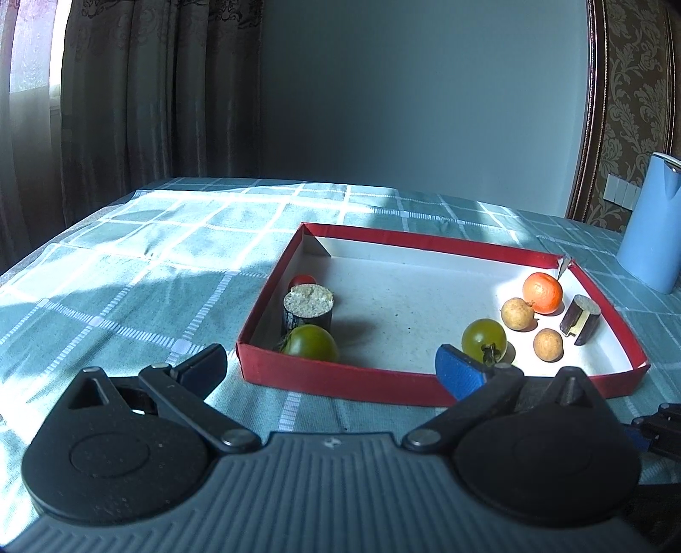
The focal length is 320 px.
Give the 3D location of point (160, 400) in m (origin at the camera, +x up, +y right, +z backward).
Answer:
(-0.036, -0.047, -0.072)

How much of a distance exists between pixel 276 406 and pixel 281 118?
1229 millimetres

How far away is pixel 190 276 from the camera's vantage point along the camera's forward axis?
0.284m

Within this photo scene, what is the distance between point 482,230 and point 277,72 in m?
1.072

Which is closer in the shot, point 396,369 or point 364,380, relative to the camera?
point 364,380

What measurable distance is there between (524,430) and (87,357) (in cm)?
25.6

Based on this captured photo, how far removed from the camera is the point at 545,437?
2.00 inches

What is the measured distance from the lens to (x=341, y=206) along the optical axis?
0.484 metres

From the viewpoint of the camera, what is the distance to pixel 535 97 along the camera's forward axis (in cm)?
79.9

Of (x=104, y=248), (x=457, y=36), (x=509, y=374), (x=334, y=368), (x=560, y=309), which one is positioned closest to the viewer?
(x=509, y=374)

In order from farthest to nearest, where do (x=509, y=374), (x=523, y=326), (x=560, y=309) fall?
(x=560, y=309) > (x=523, y=326) > (x=509, y=374)

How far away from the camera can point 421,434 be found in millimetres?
60

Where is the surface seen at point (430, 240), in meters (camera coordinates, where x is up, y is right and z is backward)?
(0.031, 0.103, -0.322)

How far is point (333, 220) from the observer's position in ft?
1.418

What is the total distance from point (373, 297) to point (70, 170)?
785 millimetres

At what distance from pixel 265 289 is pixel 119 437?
6.85 inches

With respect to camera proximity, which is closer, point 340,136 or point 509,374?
point 509,374

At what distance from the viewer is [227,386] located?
0.585ft

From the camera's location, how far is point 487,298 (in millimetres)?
283

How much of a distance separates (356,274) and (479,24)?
3.557 ft

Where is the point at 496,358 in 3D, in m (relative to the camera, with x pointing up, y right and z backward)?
(-0.060, 0.111, -0.188)

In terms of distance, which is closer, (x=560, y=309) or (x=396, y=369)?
(x=396, y=369)

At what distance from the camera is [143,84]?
62.2 centimetres
